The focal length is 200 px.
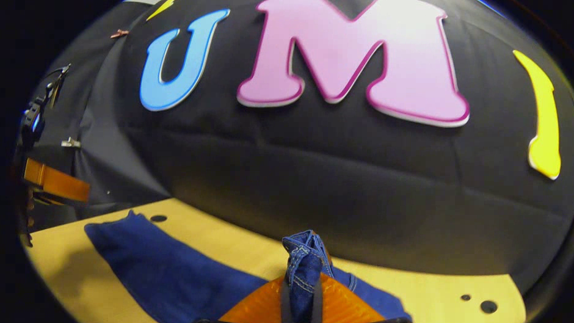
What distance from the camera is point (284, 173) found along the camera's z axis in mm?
351

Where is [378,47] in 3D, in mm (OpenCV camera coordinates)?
(135, -211, 234)

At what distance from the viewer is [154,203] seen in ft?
1.887

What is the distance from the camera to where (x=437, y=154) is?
0.755 feet

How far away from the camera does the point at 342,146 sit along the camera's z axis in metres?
0.295

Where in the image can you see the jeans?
[305, 254]

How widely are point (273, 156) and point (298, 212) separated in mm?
131

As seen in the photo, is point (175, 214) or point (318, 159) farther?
point (175, 214)

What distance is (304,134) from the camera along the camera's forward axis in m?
0.317

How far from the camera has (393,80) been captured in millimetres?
238

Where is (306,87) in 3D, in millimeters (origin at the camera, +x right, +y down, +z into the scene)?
(30, -139, 298)

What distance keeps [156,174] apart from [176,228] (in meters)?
0.271

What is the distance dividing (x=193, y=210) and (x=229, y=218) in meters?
0.170

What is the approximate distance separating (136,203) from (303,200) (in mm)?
687

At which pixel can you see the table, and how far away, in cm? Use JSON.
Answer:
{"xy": [439, 309], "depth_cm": 16.0}

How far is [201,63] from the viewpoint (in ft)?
1.179

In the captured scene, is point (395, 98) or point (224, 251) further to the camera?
point (224, 251)

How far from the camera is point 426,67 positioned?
0.702 ft

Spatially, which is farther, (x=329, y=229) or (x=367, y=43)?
(x=329, y=229)
